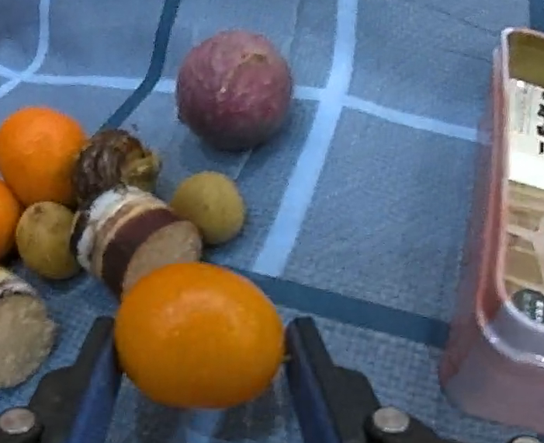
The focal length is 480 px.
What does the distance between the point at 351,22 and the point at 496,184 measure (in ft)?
0.472

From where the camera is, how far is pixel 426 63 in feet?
0.730

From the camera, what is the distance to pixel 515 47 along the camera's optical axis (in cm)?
18.3

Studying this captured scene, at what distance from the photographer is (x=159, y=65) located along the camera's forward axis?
256 millimetres

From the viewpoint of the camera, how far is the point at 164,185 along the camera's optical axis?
19.5 cm

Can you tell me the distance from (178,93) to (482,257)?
0.133 metres

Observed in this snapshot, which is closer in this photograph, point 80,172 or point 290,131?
point 80,172

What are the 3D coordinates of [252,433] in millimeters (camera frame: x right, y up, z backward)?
(-4, -59, -123)

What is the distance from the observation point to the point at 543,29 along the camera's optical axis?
0.206 metres

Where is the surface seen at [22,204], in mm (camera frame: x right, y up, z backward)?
(-97, 6, -167)

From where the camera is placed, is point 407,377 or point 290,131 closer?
point 407,377

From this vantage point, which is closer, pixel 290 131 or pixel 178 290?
pixel 178 290

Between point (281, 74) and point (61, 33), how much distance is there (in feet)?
0.620

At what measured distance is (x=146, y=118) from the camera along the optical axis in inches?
9.03

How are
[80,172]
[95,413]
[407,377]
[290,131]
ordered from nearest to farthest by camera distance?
[95,413], [407,377], [80,172], [290,131]

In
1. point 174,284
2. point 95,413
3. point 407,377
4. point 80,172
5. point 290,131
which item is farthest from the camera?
point 290,131

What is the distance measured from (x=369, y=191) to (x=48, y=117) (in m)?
0.129

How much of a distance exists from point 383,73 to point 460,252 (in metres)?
0.108

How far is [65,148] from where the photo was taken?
0.545 ft

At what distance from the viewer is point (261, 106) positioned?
18.2 cm

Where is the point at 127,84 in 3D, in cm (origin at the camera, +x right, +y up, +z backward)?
(-8.1, 7.9, -25.5)

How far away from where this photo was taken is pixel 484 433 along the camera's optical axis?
4.70 inches

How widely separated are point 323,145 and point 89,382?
0.142 meters
